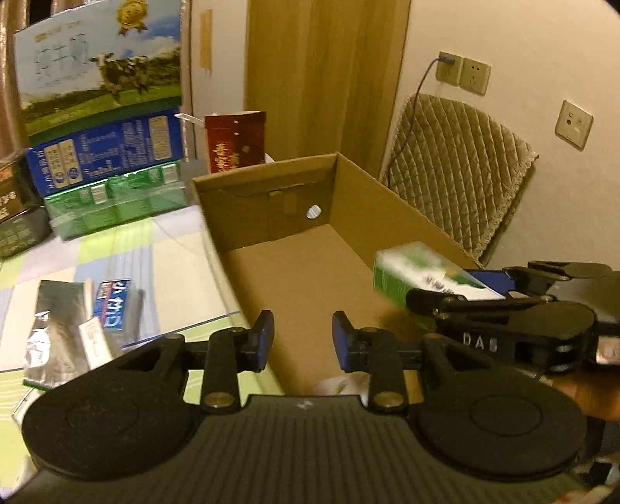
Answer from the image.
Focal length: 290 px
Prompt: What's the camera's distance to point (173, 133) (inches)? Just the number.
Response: 15.0

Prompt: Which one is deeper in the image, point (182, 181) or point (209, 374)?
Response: point (182, 181)

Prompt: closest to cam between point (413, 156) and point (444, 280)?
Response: point (444, 280)

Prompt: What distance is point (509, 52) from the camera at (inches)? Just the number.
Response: 15.9

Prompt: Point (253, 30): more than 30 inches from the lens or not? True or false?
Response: false

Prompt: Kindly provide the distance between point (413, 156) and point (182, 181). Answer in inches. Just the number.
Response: 21.4

